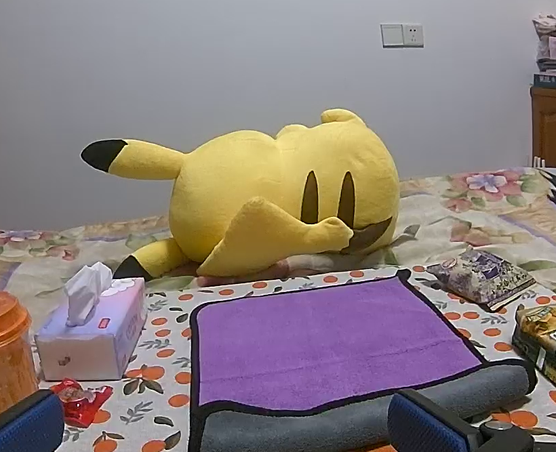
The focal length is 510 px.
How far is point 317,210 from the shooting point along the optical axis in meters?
0.806

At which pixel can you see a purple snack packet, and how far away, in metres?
(483,280), 0.616 metres

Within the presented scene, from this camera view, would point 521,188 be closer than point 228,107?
Yes

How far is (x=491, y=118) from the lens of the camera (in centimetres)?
196.3

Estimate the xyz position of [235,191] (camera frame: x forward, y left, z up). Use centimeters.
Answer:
(77.3, 6.4, 5.3)

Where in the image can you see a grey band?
(354, 419)

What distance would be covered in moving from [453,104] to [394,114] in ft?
0.865

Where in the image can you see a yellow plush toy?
(279, 195)

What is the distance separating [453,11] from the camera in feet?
5.994

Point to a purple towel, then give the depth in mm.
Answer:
(320, 344), 537 mm

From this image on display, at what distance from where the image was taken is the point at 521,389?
39.6 cm

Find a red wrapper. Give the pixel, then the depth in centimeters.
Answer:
(83, 398), 43.4 centimeters

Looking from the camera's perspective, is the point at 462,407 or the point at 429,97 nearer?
the point at 462,407

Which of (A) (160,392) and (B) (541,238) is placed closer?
(A) (160,392)

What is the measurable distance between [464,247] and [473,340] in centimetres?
36.2

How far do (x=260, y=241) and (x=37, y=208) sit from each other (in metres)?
1.407

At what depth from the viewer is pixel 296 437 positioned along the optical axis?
0.369 metres

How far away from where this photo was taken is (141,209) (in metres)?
1.874

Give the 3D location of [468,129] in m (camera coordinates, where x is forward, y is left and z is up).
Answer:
(1.962, -0.789, 0.409)

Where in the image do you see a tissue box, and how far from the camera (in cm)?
(93, 331), 48.1 cm

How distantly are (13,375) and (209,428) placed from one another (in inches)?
6.38

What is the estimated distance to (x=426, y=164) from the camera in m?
1.981

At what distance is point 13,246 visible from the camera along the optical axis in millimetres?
957
